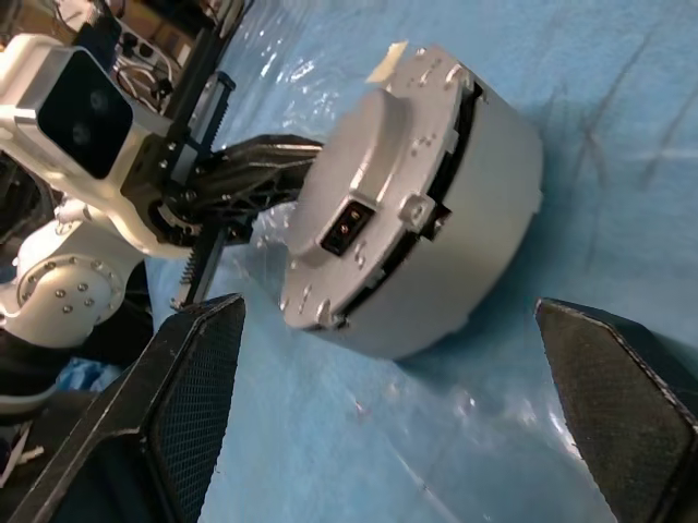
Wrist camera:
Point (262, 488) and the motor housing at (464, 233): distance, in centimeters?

13.8cm

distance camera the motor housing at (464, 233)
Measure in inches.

3.9in

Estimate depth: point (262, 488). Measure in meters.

0.174m

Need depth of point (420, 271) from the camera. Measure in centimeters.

10.1cm

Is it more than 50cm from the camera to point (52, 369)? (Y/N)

N

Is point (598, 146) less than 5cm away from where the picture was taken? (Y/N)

N

